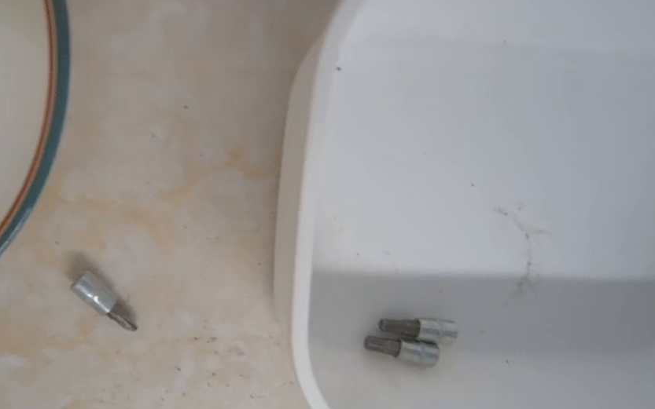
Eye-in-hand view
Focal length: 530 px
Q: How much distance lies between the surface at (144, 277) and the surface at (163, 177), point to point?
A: The surface at (144, 277) and the surface at (163, 177) sit about 0.041 metres from each other.
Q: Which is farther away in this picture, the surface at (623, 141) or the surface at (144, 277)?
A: Comparing the surface at (623, 141) with the surface at (144, 277), the object at greater depth is the surface at (623, 141).
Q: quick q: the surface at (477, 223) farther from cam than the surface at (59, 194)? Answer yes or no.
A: Yes
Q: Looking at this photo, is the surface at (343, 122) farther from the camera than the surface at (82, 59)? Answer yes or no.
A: Yes
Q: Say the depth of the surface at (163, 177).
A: The estimated depth of the surface at (163, 177) from the camera is 0.210 metres.
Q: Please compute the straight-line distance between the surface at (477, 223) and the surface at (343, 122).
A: Measured point to point, the surface at (477, 223) and the surface at (343, 122) are 0.077 metres apart.
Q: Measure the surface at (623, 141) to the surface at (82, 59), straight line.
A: The estimated distance from the surface at (82, 59) to the surface at (623, 141) is 0.240 metres.
